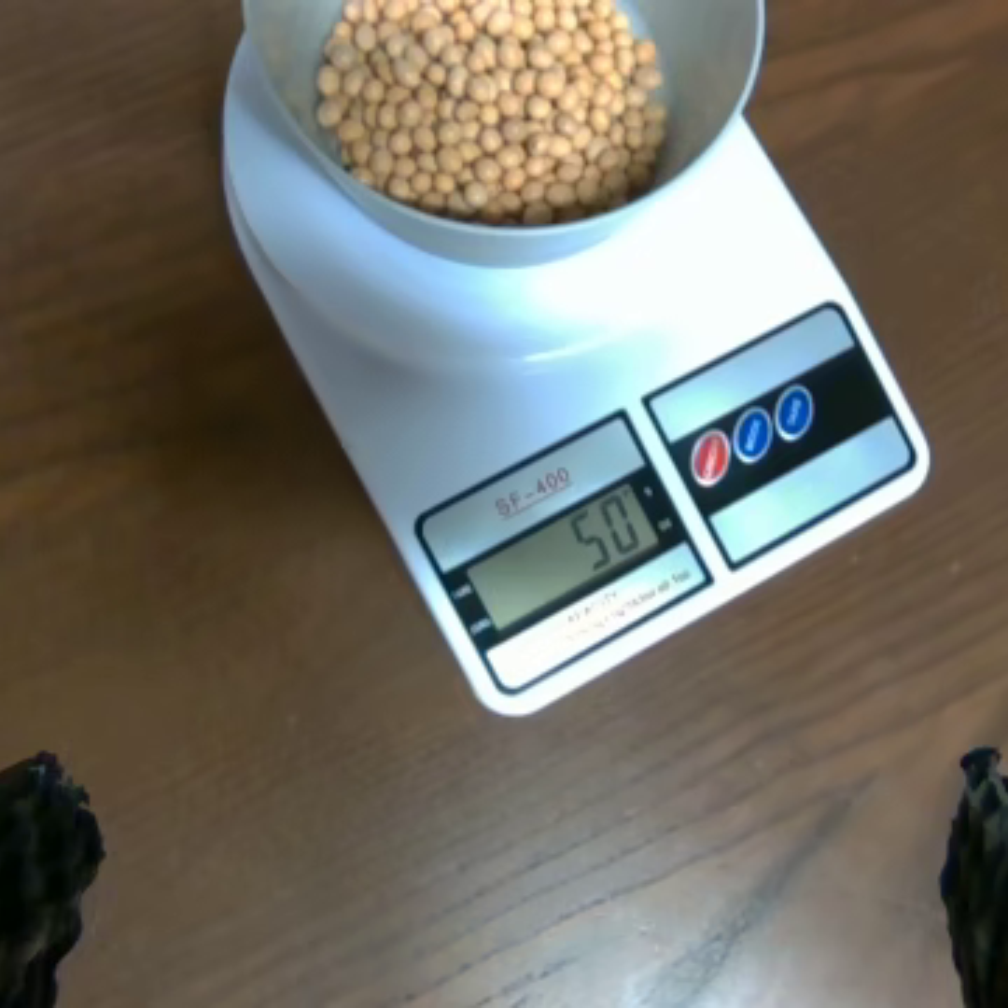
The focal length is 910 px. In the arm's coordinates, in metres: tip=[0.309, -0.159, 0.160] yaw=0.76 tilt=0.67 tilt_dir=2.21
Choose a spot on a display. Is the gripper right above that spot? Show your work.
Display: pixel (592, 544)
Spot straight below the gripper: (471, 744)
Error right in the image ≈ 0.032 m
Error up in the image ≈ 0.055 m
Image right, in the arm's axes = (cos(yaw), sin(yaw)) = (cos(0.76), sin(0.76)) = (0.725, 0.689)
Image up, in the arm's axes = (-sin(yaw), cos(yaw)) = (-0.689, 0.725)
Move = error right · image right + error up · image up = 0.032 · (0.725, 0.689) + 0.055 · (-0.689, 0.725) = (-0.015, 0.062) m
Target = tip + move = (0.309, -0.159) + (-0.015, 0.062) = (0.294, -0.097) m
Length of the move = √((-0.015)² + 0.062²) = 0.064 m
Lined up (within 0.02 m)? 0.064 ≥ 0.02, so no
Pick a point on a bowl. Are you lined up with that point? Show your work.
Bowl: pixel (704, 93)
Spot straight below the gripper: (471, 744)
Error right in the image ≈ 0.053 m
Error up in the image ≈ 0.163 m
Image right, in the arm's axes = (cos(yaw), sin(yaw)) = (cos(0.76), sin(0.76)) = (0.725, 0.689)
Image up, in the arm's axes = (-sin(yaw), cos(yaw)) = (-0.689, 0.725)
Move = error right · image right + error up · image up = 0.053 · (0.725, 0.689) + 0.163 · (-0.689, 0.725) = (-0.074, 0.155) m
Target = tip + move = (0.309, -0.159) + (-0.074, 0.155) = (0.235, -0.004) m
Length of the move = √((-0.074)² + 0.155²) = 0.172 m
Lined up (within 0.02 m)? 0.172 ≥ 0.02, so no
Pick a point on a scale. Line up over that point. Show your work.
Scale: pixel (617, 410)
Spot straight below the gripper: (471, 744)
Error right in the image ≈ 0.039 m
Error up in the image ≈ 0.093 m
Image right, in the arm's axes = (cos(yaw), sin(yaw)) = (cos(0.76), sin(0.76)) = (0.725, 0.689)
Image up, in the arm's axes = (-sin(yaw), cos(yaw)) = (-0.689, 0.725)
Move = error right · image right + error up · image up = 0.039 · (0.725, 0.689) + 0.093 · (-0.689, 0.725) = (-0.036, 0.094) m
Target = tip + move = (0.309, -0.159) + (-0.036, 0.094) = (0.273, -0.065) m
Length of the move = √((-0.036)² + 0.094²) = 0.101 m
Lined up before the move (within 0.02 m)? 0.101 ≥ 0.02, so no
